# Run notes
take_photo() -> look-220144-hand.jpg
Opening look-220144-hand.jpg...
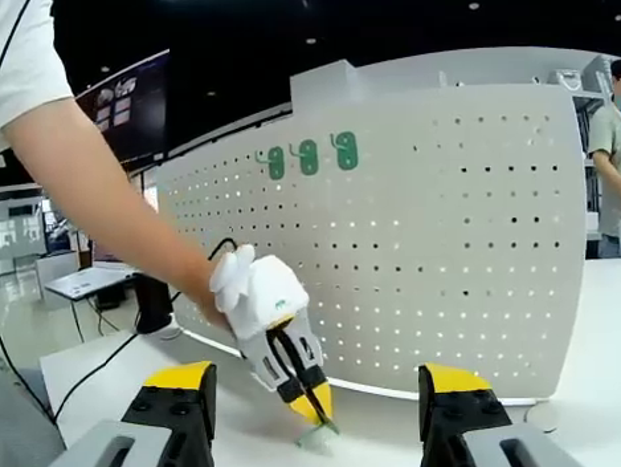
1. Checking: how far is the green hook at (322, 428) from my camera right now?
25.0 cm
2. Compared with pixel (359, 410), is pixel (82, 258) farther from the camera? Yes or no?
Yes
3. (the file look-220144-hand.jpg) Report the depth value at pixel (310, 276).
36.3 cm
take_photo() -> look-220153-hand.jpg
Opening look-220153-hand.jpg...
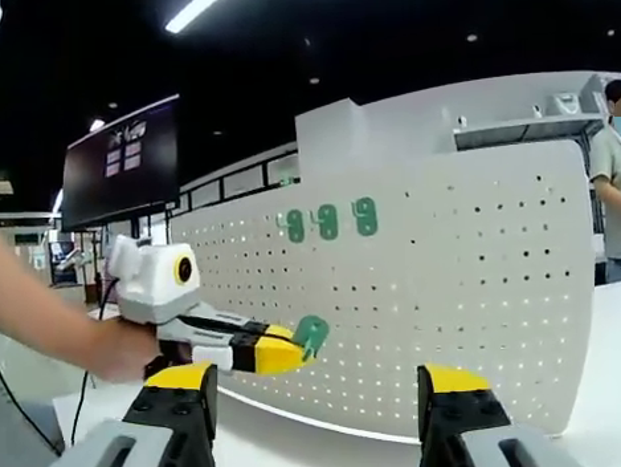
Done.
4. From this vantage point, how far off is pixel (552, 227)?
21.3 cm
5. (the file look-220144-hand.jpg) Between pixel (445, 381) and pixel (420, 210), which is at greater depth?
Pixel (420, 210)
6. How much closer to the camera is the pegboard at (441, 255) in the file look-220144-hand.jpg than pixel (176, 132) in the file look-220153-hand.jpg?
42.6 cm
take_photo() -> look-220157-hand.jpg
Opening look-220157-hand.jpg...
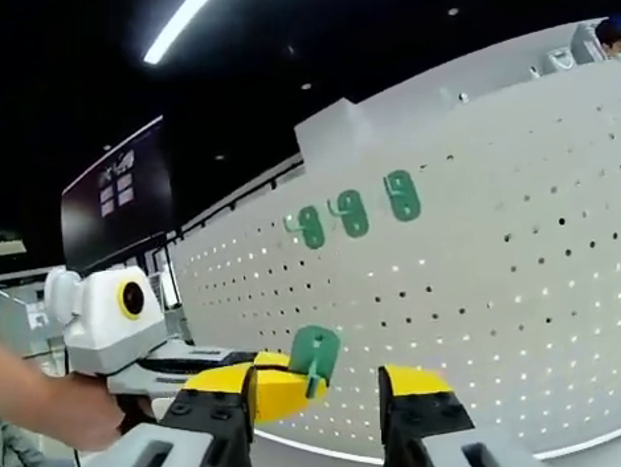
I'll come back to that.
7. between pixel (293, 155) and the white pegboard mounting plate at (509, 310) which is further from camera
Pixel (293, 155)
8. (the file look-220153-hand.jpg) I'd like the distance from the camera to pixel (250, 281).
43.3 cm
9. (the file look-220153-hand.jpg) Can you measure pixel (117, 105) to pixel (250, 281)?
302.6 cm
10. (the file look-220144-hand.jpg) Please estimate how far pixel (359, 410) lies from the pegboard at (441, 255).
21.6 cm
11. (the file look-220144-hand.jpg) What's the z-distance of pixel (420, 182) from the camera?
27.6 cm
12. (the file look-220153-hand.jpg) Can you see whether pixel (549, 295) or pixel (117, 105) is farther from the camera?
Pixel (117, 105)
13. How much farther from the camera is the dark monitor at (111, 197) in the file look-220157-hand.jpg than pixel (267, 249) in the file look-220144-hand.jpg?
28.4 cm
